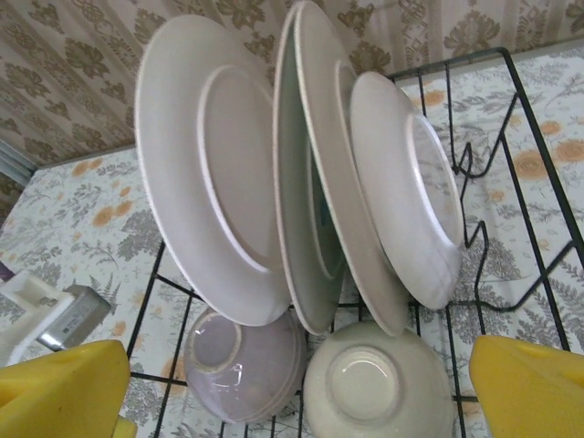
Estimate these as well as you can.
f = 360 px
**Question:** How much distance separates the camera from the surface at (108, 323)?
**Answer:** The depth is 463mm.

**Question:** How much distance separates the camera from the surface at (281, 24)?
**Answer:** The depth is 489mm.

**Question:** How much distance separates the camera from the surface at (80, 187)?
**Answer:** The depth is 664mm.

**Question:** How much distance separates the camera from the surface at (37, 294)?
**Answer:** The depth is 240mm.

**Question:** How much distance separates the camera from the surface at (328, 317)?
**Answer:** The depth is 269mm.

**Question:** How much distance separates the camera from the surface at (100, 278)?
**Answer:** The depth is 514mm.

